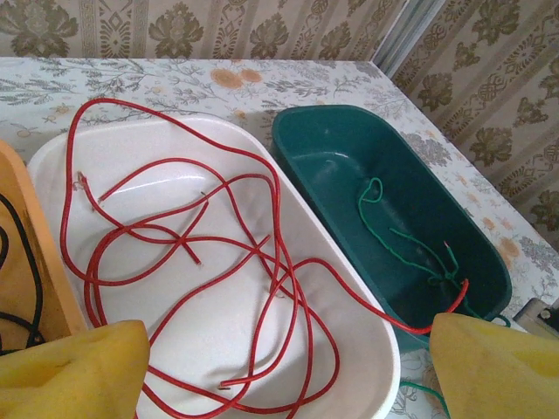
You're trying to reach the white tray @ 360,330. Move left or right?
Right

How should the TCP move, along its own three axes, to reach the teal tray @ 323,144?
44 millimetres to the right, 32 millimetres down, 318 millimetres forward

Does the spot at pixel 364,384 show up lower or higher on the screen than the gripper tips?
Lower

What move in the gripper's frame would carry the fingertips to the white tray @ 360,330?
52 millimetres to the right, 106 millimetres down, 106 millimetres forward

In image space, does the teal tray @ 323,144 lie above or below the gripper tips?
Above

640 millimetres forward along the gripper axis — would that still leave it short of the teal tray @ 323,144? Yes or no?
No

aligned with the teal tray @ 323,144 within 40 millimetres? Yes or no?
No

